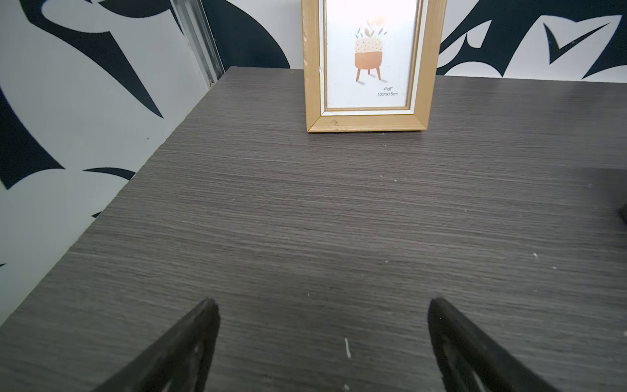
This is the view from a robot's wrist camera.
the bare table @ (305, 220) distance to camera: 20.1 cm
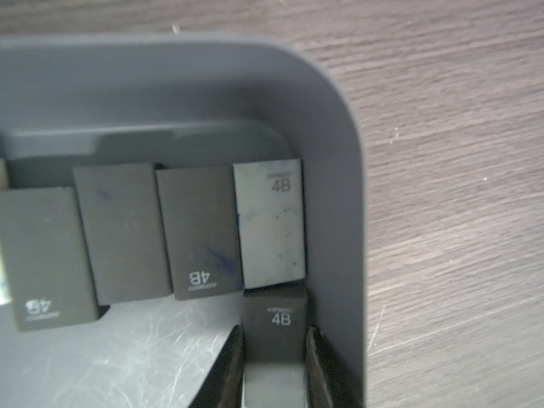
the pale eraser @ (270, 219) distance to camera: 8.5 cm
